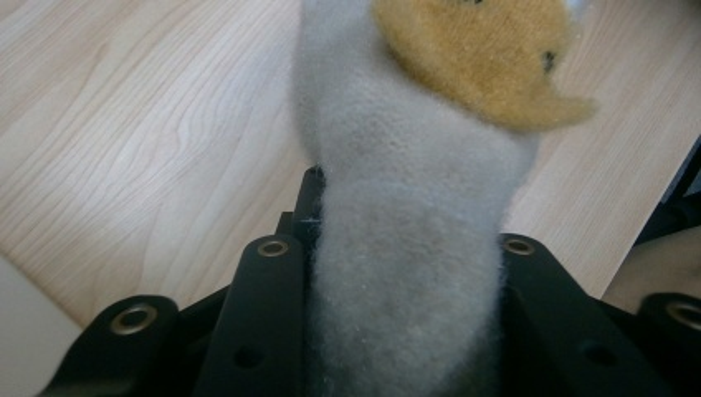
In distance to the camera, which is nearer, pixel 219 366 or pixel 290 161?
pixel 219 366

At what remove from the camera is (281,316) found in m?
0.060

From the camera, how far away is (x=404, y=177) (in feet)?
0.234

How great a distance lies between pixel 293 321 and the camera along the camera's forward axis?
0.195 feet

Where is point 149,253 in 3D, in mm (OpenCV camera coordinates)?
(-119, 33, 211)

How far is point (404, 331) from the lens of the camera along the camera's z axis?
0.207 ft

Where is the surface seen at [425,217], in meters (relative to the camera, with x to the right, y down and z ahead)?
(0.014, 0.004, 0.068)

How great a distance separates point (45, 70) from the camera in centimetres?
21.9

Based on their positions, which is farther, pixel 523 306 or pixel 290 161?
pixel 290 161

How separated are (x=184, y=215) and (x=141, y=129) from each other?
0.199ft

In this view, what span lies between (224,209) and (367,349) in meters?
0.177

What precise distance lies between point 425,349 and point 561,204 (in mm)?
226

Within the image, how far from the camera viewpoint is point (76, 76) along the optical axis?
22.1 cm

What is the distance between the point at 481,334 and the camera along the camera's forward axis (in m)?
0.066

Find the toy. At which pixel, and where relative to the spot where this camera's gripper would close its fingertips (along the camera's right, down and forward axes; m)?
(414, 248), offset (0.002, 0.007, -0.045)

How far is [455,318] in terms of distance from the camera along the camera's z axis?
0.065 meters

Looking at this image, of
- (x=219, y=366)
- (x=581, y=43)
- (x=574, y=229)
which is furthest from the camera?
(x=581, y=43)

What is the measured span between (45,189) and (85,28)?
0.104 m
